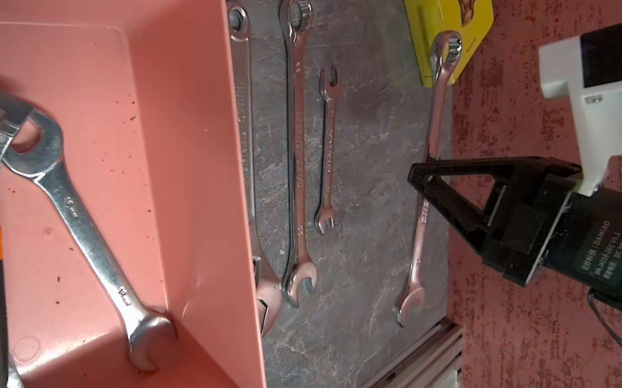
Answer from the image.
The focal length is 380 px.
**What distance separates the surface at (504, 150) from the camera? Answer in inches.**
26.5 in

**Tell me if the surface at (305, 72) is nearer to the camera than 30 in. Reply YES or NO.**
YES

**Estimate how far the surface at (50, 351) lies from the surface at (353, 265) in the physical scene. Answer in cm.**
32.6 cm

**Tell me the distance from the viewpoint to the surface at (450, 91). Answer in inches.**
25.1 in

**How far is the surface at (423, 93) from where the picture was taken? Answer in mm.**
565 mm

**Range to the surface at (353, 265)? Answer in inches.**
18.0 in

